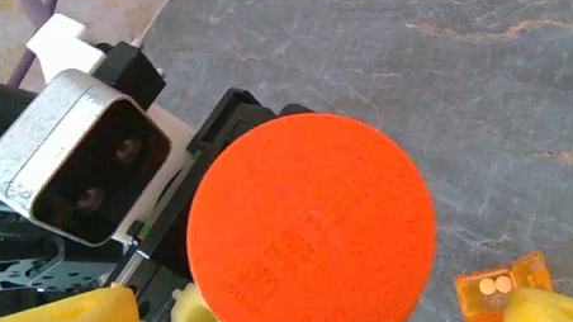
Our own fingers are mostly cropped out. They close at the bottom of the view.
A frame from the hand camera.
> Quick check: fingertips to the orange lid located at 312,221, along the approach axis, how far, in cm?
0.9
